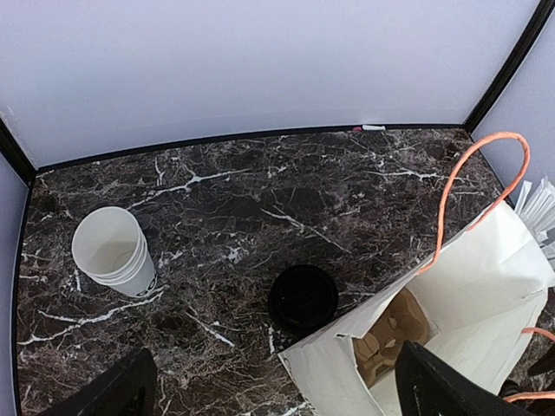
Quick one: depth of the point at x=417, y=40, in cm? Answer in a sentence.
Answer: I'd say 48.9 cm.
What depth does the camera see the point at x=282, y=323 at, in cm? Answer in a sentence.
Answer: The point at x=282, y=323 sits about 36.4 cm away.
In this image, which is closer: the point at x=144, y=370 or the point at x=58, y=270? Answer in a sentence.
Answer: The point at x=144, y=370 sits closer.
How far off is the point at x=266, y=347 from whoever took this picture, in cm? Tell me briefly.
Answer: 39.2 cm from the camera.
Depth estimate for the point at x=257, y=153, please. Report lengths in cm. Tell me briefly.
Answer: Estimated at 57.6 cm.
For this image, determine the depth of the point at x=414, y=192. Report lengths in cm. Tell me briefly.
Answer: Approximately 56.9 cm.
